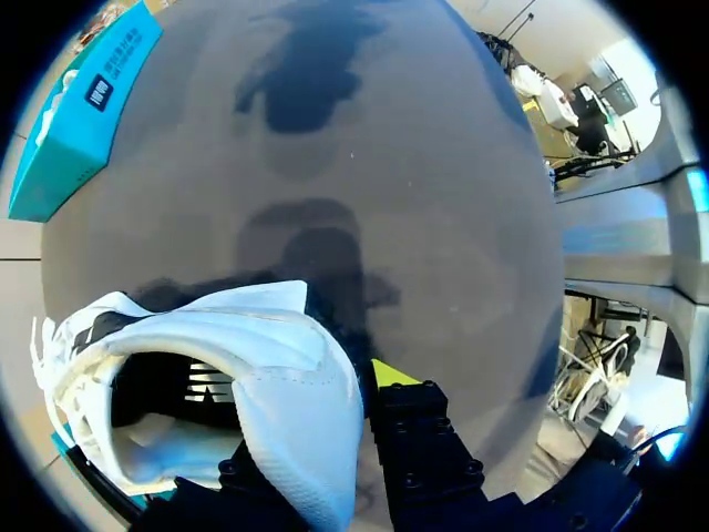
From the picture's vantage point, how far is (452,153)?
8.62 inches

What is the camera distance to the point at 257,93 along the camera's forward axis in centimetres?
18.9

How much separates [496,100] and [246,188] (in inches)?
14.31

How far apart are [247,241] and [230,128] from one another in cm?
12.8

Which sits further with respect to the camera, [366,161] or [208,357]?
[366,161]

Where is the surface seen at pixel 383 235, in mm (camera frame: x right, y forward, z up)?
(29, 212, 33)

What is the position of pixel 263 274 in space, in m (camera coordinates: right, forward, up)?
(-0.080, 0.199, -0.002)

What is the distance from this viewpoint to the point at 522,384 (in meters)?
0.246

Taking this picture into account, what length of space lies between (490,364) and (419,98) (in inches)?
13.02

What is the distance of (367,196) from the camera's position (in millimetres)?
209

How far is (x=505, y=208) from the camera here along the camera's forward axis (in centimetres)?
23.0

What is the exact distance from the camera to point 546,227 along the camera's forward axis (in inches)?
9.52

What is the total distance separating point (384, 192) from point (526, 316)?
240 mm

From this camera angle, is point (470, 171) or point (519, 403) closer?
point (470, 171)

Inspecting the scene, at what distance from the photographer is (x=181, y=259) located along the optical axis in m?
0.187

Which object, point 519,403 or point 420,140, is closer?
point 420,140

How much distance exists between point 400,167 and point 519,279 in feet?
0.640

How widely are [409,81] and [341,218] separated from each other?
20.2cm

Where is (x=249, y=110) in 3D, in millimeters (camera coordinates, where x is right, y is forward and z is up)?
(-110, 189, 173)

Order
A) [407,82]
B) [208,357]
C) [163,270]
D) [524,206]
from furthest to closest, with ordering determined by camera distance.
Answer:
[524,206] > [407,82] > [163,270] > [208,357]

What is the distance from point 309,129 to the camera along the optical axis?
0.653 ft

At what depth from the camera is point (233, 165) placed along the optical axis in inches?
7.51

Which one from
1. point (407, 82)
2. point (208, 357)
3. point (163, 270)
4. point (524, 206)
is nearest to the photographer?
point (208, 357)
